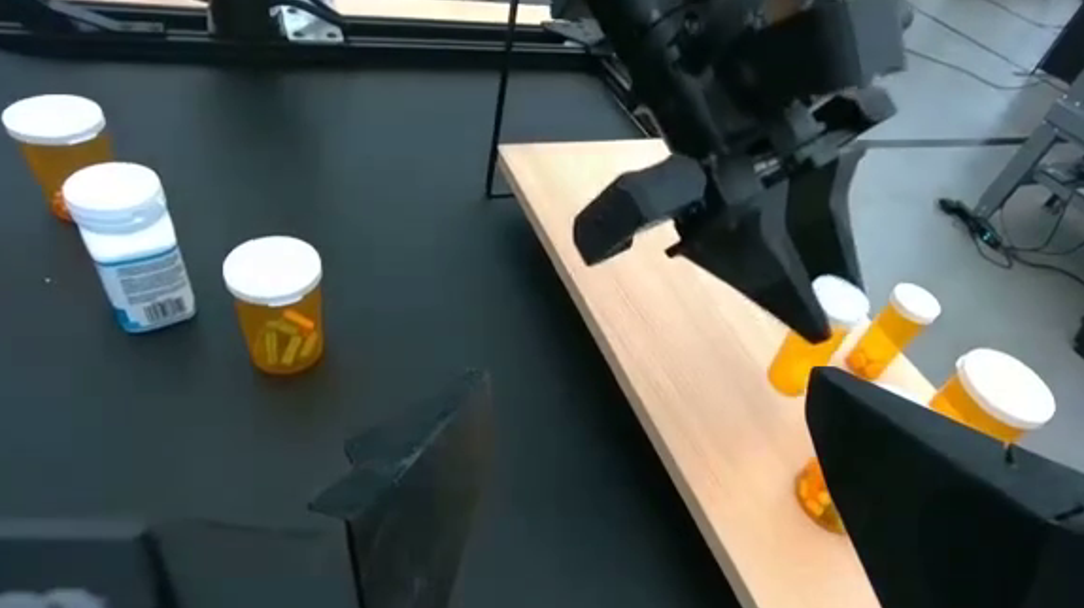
From where the picture was taken, the white cap at pixel x=272, y=265 is about three hundred ten millimetres away.
The estimated length of the white bottle at pixel x=114, y=191 is ninety millimetres.
The range from the camera to the barcode at pixel x=163, y=310 is three hundred thirty-seven millimetres.
